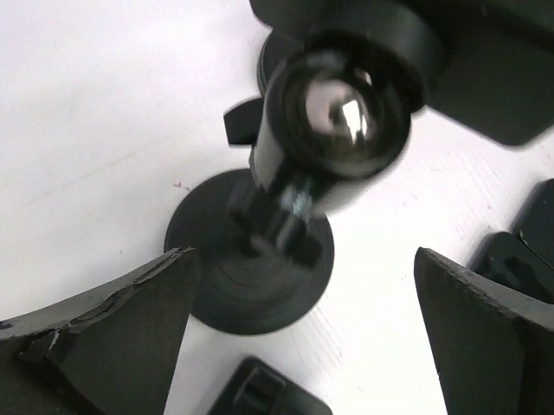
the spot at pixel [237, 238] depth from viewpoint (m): 0.25
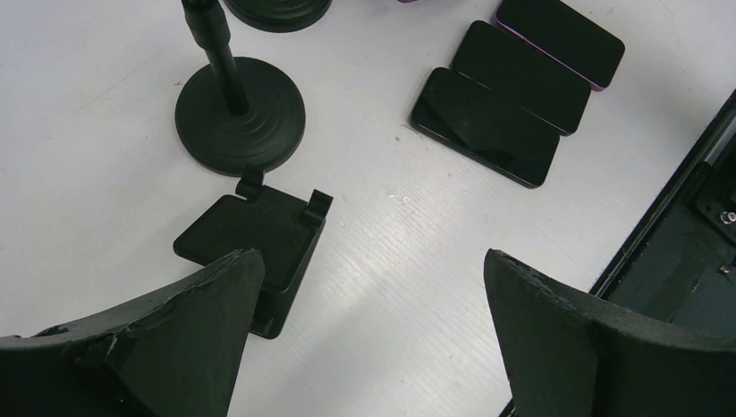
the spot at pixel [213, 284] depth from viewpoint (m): 0.11
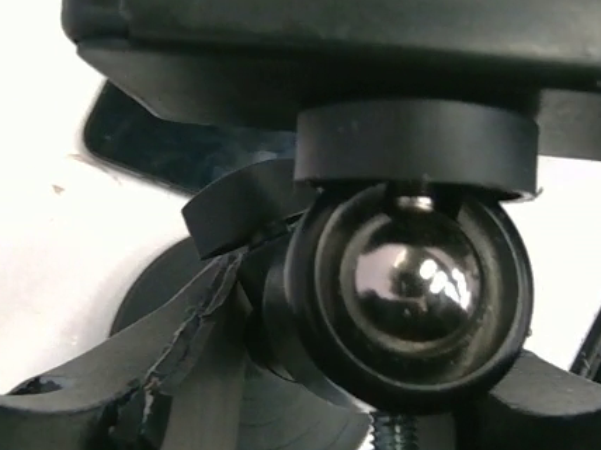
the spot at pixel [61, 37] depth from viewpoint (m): 0.28
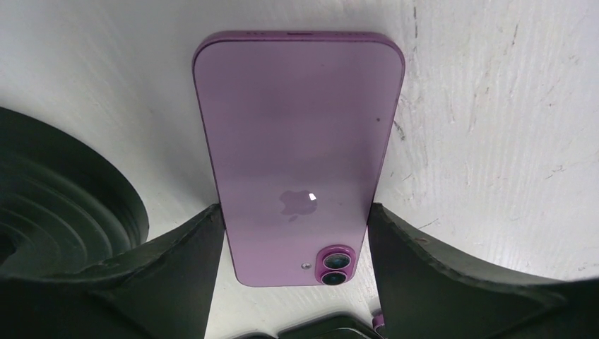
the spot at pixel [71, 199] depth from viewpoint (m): 0.12
